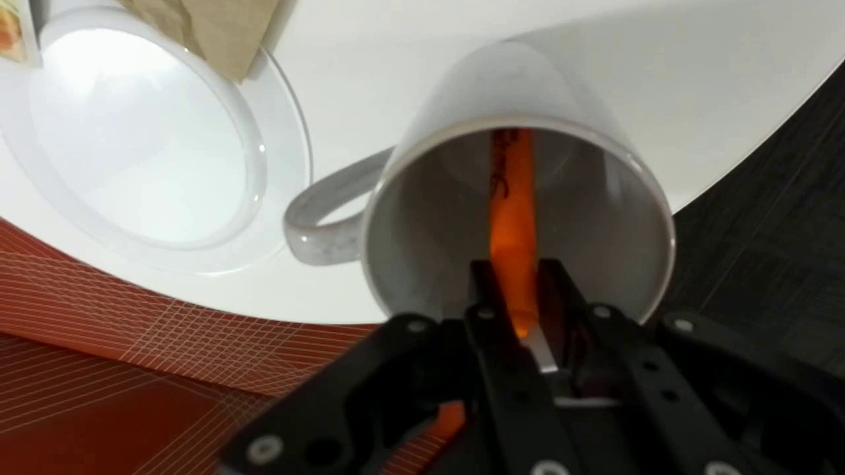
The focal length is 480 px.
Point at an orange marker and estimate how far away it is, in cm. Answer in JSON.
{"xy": [511, 147], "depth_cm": 18.6}
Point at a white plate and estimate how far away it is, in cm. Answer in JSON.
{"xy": [162, 152], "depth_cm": 26.7}
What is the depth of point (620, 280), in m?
0.166
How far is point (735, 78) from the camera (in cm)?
21.7
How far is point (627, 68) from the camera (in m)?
0.219
